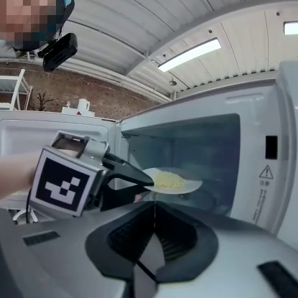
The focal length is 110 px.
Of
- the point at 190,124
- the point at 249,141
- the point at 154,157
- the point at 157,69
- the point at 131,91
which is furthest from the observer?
the point at 131,91

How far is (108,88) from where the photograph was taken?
2.284 metres

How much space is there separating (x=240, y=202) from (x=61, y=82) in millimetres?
2766

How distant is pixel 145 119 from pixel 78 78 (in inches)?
104.38

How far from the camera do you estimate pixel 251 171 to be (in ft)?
0.238

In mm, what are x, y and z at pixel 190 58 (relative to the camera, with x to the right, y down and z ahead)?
(654, -1458, 1356)

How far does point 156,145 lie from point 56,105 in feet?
7.665

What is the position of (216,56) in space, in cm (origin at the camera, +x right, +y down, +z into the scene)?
(130.1, -180.6, 149.5)

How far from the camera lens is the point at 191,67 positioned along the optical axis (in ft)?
6.476

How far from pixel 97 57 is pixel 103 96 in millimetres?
880

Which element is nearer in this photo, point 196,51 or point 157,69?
point 196,51

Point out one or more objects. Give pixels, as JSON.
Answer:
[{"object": "plate", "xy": [189, 185]}]

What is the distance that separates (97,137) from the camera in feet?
0.858

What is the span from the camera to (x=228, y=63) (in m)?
1.545

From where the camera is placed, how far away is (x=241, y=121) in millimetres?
81

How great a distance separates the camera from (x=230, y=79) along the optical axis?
6.543ft

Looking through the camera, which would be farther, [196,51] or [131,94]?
[131,94]

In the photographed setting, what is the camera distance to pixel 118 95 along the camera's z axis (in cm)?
247.8
